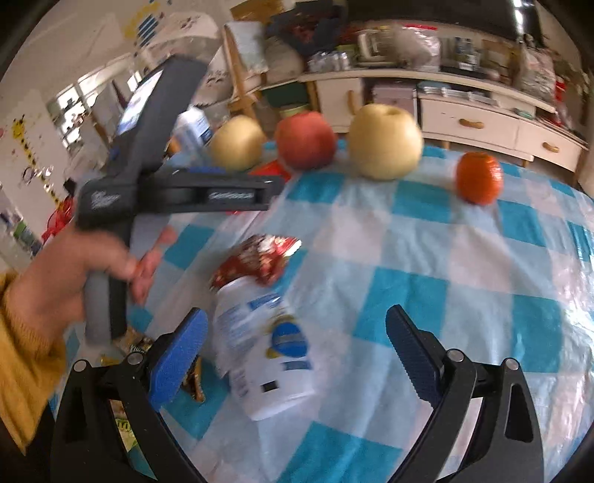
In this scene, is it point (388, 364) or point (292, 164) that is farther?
point (292, 164)

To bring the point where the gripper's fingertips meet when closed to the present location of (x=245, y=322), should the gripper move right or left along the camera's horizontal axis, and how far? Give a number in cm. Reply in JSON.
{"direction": "left", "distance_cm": 3.2}

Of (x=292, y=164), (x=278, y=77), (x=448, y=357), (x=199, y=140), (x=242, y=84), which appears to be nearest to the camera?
(x=448, y=357)

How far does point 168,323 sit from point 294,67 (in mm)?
1449

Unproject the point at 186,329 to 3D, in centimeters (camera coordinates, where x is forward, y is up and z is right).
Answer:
(8.8, -3.7, -5.0)

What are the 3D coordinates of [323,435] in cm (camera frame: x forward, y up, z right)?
(9.4, -10.5, 1.4)

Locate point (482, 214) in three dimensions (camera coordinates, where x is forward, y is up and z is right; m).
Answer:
(0.159, 0.028, 0.168)

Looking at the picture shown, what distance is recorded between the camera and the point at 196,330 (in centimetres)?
9.7

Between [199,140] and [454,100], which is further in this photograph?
[454,100]

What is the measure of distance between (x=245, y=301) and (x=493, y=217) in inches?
8.75

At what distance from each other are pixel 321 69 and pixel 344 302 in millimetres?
1217

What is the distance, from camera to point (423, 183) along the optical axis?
204 mm

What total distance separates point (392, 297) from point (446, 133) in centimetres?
116.5

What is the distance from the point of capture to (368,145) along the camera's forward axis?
19.3 cm

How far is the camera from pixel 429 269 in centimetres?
14.5

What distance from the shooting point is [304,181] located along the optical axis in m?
0.25

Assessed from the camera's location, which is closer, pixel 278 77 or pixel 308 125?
pixel 308 125

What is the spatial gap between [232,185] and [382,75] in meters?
1.15

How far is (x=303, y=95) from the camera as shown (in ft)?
3.76

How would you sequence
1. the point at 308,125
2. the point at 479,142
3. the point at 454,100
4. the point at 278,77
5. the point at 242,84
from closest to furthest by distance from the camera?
the point at 308,125
the point at 454,100
the point at 479,142
the point at 242,84
the point at 278,77

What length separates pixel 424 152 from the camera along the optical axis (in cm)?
23.8

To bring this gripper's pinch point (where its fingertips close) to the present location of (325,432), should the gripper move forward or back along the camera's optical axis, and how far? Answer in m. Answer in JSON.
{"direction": "back", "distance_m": 0.034}

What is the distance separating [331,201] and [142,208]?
168mm

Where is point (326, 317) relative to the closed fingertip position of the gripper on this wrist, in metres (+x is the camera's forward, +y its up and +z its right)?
(0.015, -0.011, 0.017)

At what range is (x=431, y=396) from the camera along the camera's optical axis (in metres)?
0.06

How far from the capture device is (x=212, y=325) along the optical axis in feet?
0.52

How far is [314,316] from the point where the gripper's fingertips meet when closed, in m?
0.02
